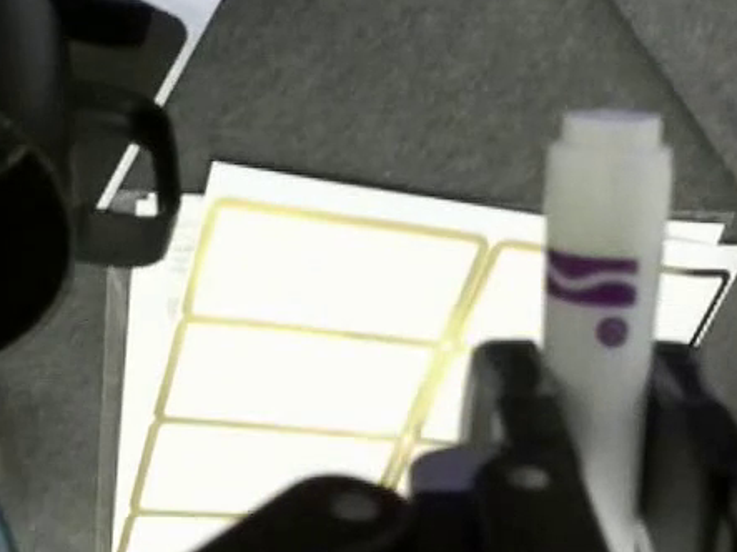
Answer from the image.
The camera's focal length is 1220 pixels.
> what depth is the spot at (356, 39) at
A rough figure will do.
about 39 centimetres
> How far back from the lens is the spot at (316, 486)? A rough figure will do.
about 12 centimetres
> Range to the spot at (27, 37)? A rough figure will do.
about 29 centimetres
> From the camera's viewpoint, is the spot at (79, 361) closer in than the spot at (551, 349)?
no
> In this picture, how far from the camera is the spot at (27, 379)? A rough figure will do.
about 44 centimetres
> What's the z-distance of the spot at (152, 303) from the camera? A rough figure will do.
about 43 centimetres
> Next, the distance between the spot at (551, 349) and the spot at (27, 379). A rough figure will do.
about 32 centimetres
